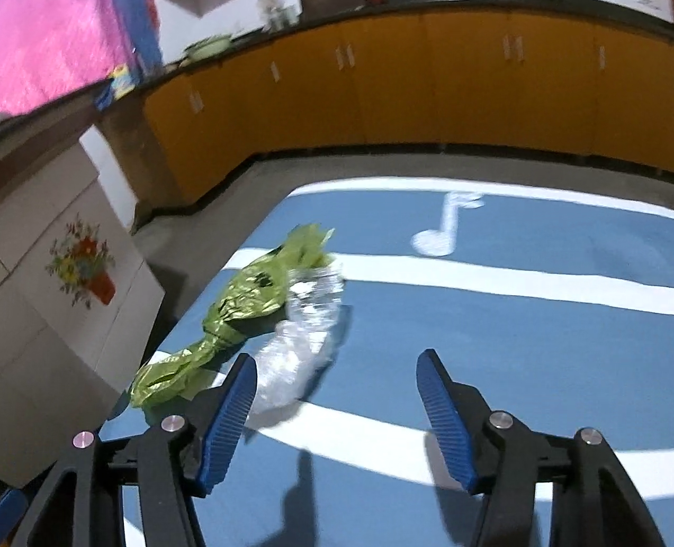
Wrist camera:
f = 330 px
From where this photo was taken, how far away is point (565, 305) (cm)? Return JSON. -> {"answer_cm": 18.2}
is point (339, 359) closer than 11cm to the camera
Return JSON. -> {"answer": false}
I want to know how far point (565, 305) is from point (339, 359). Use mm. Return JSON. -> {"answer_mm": 159}
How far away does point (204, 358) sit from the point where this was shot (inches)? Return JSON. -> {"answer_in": 8.2}
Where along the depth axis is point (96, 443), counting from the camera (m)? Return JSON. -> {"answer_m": 0.060}
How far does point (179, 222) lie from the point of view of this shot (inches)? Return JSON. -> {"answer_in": 65.7}
